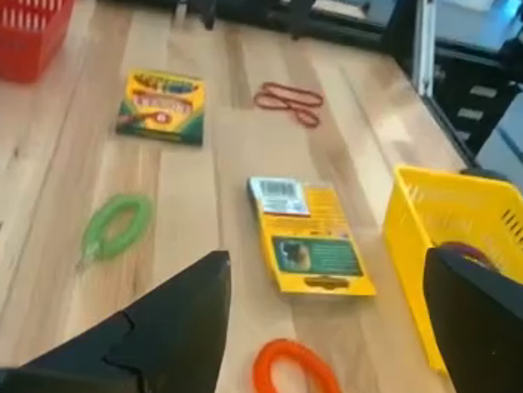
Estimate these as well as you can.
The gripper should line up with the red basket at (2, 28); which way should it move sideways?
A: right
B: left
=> B: left
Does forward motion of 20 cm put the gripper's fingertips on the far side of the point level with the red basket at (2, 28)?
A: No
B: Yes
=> A: No
